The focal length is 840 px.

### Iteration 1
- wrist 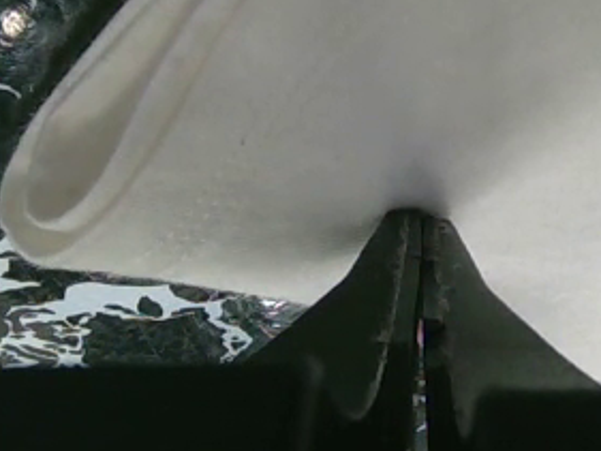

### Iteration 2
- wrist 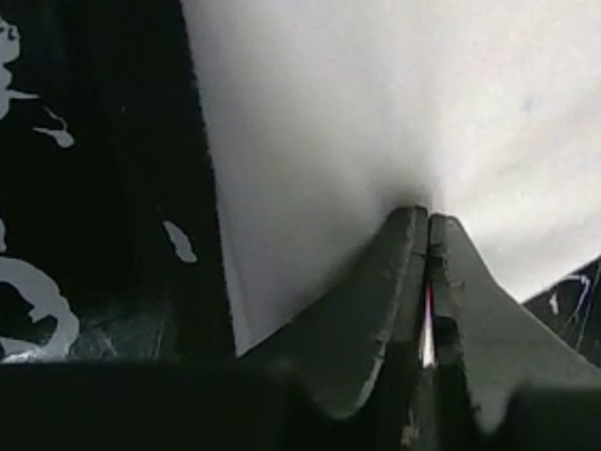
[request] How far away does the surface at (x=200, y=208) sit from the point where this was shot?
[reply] 12.1 centimeters
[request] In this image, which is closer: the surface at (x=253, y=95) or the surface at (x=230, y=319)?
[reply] the surface at (x=253, y=95)
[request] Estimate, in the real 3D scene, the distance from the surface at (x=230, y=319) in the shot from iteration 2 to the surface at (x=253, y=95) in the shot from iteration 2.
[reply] 4.2 centimeters
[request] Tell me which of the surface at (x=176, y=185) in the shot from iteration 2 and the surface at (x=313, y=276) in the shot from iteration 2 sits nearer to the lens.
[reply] the surface at (x=176, y=185) in the shot from iteration 2
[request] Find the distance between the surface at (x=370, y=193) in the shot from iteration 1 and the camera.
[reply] 13.8 centimeters
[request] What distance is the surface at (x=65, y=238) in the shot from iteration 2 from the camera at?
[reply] 10.9 centimeters
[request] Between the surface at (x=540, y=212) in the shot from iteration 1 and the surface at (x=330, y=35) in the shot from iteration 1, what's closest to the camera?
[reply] the surface at (x=330, y=35) in the shot from iteration 1
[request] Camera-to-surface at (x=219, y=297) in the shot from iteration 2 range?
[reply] 13.4 centimeters
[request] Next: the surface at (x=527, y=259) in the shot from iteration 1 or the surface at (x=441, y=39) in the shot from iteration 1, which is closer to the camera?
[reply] the surface at (x=441, y=39) in the shot from iteration 1
